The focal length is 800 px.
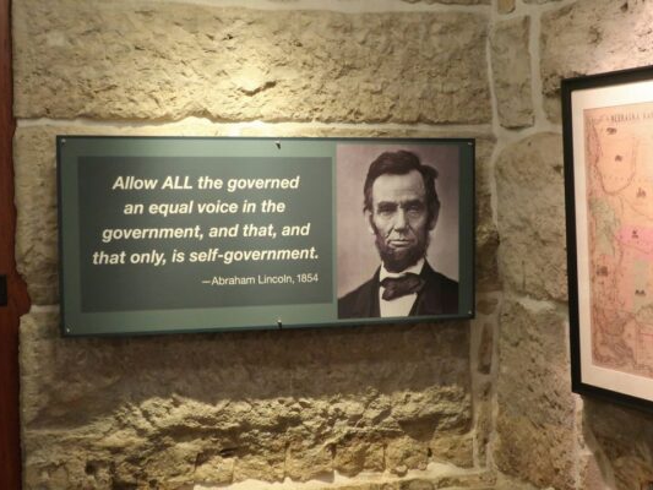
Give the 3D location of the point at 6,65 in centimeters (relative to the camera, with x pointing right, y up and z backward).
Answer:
(-64, 36, -160)

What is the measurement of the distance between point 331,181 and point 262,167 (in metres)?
0.15

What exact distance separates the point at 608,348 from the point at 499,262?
16.1 inches

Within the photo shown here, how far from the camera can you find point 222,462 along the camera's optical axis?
1722 mm

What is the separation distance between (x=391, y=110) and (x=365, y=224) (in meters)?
0.26

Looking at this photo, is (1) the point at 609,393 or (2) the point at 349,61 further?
(2) the point at 349,61

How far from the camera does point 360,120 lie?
1753 millimetres

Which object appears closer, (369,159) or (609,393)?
(609,393)

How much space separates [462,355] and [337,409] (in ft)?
1.03

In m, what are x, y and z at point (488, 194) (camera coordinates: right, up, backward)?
(0.37, 0.12, -1.82)

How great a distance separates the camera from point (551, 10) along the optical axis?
5.32ft

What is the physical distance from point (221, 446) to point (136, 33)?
2.90ft

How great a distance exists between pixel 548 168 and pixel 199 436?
0.92m

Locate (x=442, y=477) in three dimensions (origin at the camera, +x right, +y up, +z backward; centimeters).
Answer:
(27, -53, -184)

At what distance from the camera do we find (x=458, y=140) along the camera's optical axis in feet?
5.78

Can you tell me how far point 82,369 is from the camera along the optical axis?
1647mm

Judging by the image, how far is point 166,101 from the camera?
1.66 m

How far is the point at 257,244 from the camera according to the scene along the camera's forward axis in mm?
1670

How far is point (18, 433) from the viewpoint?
1643 mm

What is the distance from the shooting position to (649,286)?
1369mm
